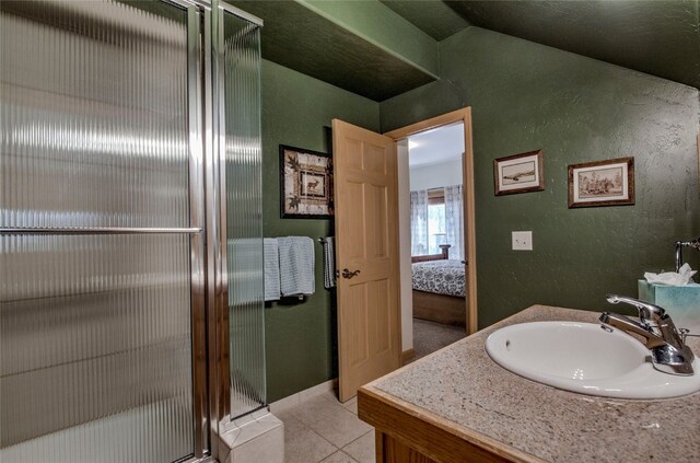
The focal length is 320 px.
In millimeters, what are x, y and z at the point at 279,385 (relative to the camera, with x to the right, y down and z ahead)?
(-493, 1077, 2217)

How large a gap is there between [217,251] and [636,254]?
213 cm

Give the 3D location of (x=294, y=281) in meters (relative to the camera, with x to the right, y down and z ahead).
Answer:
(-0.38, 0.35, 2.20)

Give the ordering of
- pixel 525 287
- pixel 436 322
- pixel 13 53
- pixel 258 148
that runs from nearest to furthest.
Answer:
pixel 13 53, pixel 258 148, pixel 525 287, pixel 436 322

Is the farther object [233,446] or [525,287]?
[525,287]

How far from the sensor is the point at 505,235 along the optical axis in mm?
2156

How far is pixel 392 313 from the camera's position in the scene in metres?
2.77

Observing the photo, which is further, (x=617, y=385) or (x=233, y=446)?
(x=233, y=446)

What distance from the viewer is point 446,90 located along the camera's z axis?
2463mm

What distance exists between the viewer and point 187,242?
1369 mm

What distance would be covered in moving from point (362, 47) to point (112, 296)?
1.91 m

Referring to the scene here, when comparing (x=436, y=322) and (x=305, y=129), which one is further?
(x=436, y=322)

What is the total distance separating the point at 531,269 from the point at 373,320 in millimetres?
1208

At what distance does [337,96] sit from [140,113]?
1645 mm

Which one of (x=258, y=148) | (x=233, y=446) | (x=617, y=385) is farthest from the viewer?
(x=258, y=148)

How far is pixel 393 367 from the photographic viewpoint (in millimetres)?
2734

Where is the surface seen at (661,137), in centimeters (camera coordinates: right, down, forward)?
(156, -47, 159)

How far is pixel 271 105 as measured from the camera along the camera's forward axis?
219cm

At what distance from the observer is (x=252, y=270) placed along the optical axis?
5.14 feet

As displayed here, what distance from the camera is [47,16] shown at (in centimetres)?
108

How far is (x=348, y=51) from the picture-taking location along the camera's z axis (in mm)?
2066

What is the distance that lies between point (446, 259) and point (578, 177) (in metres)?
4.12

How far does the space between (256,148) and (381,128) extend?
1644mm
